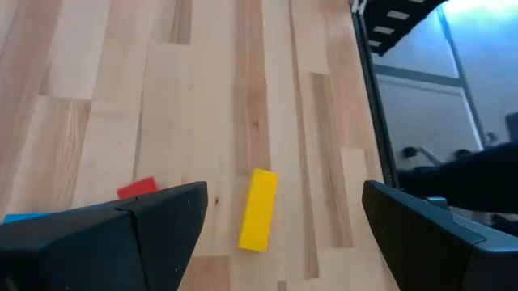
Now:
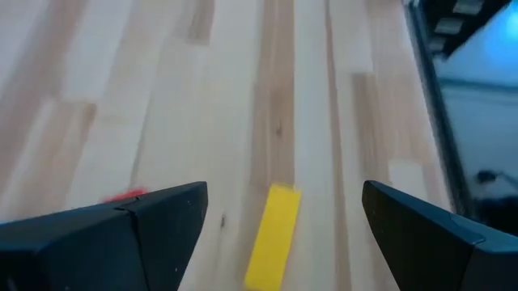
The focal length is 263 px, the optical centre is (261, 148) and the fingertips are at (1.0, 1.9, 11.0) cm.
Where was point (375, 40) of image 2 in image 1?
[329, 42]
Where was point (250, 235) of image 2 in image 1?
[239, 210]
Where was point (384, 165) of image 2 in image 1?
[337, 151]
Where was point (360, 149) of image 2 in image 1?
[319, 139]
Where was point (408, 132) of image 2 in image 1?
[354, 123]
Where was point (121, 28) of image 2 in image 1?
[103, 26]
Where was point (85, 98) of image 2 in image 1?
[77, 95]
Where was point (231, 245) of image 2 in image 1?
[225, 219]
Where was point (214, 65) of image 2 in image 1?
[196, 64]
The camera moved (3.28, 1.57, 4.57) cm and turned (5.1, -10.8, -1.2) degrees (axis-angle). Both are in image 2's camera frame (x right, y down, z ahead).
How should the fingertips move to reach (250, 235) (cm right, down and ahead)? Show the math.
Match in image 1: (239, 210)
Lens distortion: small
Without the rotation = (239, 210) rotated by (-5.1, 10.8, 1.2) degrees = (287, 236)
Shift in x = 287 - 250 = 37 px
Pixels from centre = 287 - 261 = 26 px
Depth = (focal length * move right - pixels from centre * move ahead) / shift = (263 * 3.28 - 26 * 4.57) / 37 = (862.64 - 118.82) / 37 = 743.82 / 37 = 20.1 cm
Right of the camera = (x - centre x) * depth / focal length = (250 - 261) * 20.1 / 263 = -0.8 cm
Down from the camera = (y - centre y) * depth / focal length = (235 - 148) * 20.1 / 263 = 6.6 cm
From the fingertips = (right, down, depth) - fingertips = (-0.8, 6.6, 20.1) - (1.0, 1.9, 11.0) = (-1.8, 4.7, 9.1) cm
Between the fingers? no
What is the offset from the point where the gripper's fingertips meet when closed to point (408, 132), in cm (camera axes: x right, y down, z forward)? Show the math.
Match in image 1: (354, 123)
Lens distortion: small
Without the rotation = (354, 123) rotated by (-5.1, 10.8, 1.2) degrees = (414, 148)
Shift in y = 148 - 132 = 16 px
Pixels from centre = 148 - 148 = 0 px
Depth = (focal length * move down - pixels from centre * move ahead) / shift = (263 * 1.57 - 0 * 4.57) / 16 = (412.91 - 0) / 16 = 412.91 / 16 = 25.8 cm
Right of the camera = (x - centre x) * depth / focal length = (408 - 261) * 25.8 / 263 = 14.4 cm
Down from the camera = (y - centre y) * depth / focal length = (132 - 148) * 25.8 / 263 = -1.6 cm
From the fingertips = (right, down, depth) - fingertips = (14.4, -1.6, 25.8) - (1.0, 1.9, 11.0) = (13.4, -3.5, 14.8) cm
Between the fingers? no
